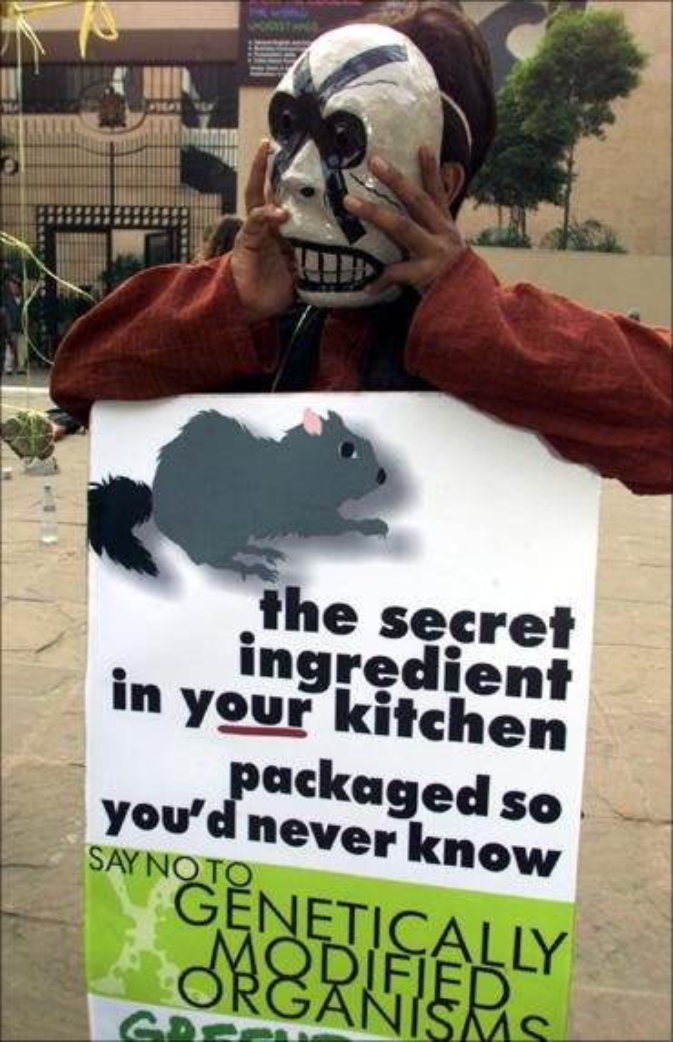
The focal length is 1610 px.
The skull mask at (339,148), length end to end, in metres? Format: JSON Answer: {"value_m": 0.3}
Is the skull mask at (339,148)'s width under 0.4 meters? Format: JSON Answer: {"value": true}
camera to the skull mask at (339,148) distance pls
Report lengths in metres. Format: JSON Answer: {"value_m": 1.6}
